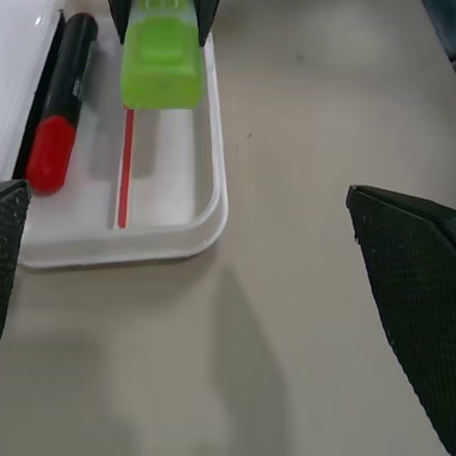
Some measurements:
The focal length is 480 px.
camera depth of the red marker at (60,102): 8 inches.
